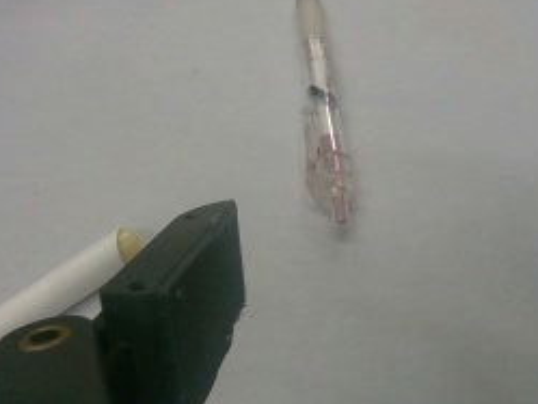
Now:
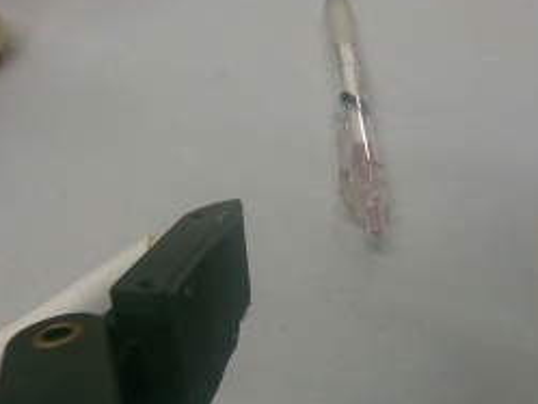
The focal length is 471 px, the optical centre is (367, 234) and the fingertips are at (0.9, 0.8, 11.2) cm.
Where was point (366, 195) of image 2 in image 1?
[331, 185]
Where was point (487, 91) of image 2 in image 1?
[455, 85]
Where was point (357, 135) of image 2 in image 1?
[324, 127]
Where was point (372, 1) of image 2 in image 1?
out of view
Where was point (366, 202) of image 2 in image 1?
[331, 191]
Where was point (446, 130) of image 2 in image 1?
[413, 122]
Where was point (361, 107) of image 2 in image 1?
[328, 100]
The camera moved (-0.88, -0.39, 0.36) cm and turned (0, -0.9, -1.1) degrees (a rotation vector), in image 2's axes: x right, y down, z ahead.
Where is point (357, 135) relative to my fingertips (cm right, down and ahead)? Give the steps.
In image 1: (324, 127)
Lens distortion: small
With the camera's turn undone = (324, 127) rotated by (0, 0.9, 1.1) degrees = (334, 126)
Disparity in x = 334 - 357 = -23 px
Pixels from centre = 334 - 367 = -33 px
Depth = (focal length × move right - pixels from centre × move ahead) / disparity = (471 × (-0.88) - (-33) × 0.36) / (-23) = (-414.48 - (-11.88)) / (-23) = -402.6 / (-23) = 17.5 cm
Right of the camera = (x - centre x) × depth / focal length = (357 - 367) × 17.5 / 471 = -0.4 cm
Down from the camera = (y - centre y) × depth / focal length = (135 - 234) × 17.5 / 471 = -3.7 cm
Offset = (right, down, depth) - fingertips = (-0.4, -3.7, 17.5) - (0.9, 0.8, 11.2) = (-1.3, -4.5, 6.3) cm
Is that point where the fingertips would close? no
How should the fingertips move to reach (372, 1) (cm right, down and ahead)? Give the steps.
In image 1: out of view, so can't triangulate
Depth by eye ≈ 22.9 cm
Right of the camera ≈ 0.2 cm
Down from the camera ≈ -11.5 cm
Offset = (right, down, depth) - fingertips = (0.2, -11.5, 22.9) - (0.9, 0.8, 11.2) = (-0.7, -12.3, 11.7) cm
Is that point where the fingertips would close? no
